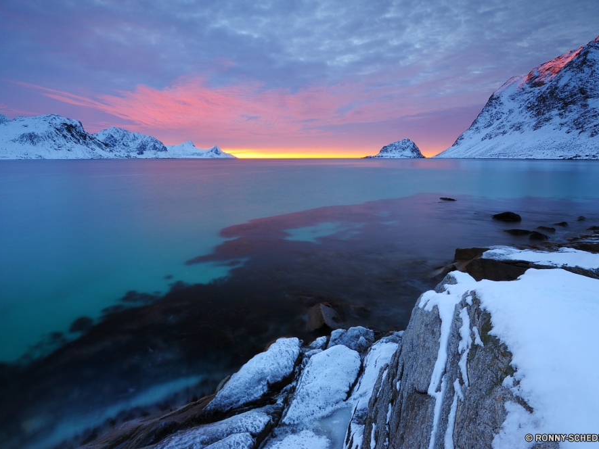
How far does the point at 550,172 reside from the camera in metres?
68.9

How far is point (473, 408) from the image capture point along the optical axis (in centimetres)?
270

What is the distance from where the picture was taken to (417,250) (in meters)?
14.3

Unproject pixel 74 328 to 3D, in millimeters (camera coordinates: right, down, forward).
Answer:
(-6808, 3191, 8210)

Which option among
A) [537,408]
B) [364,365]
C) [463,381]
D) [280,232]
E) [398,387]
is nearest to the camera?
[537,408]

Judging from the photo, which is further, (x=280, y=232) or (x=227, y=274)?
(x=280, y=232)

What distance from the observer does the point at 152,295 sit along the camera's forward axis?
10.1 metres

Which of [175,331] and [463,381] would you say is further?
[175,331]

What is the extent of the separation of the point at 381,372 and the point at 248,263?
29.0ft

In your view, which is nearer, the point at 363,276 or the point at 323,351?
the point at 323,351

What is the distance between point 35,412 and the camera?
5571 millimetres

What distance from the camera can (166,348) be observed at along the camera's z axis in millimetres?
7357

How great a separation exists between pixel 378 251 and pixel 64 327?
506 inches

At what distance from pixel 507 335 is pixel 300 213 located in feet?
69.6

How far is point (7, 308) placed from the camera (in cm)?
910

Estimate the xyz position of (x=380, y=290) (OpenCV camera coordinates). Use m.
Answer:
(2.94, 2.46, 10.31)

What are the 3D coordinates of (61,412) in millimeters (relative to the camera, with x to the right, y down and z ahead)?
(-4941, 3922, 5606)

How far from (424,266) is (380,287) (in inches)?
117

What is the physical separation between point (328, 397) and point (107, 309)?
326 inches

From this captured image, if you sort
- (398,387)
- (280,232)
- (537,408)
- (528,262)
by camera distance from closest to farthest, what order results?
1. (537,408)
2. (398,387)
3. (528,262)
4. (280,232)

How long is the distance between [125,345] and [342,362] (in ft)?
19.4

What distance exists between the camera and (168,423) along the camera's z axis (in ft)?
15.6

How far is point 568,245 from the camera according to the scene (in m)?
10.8
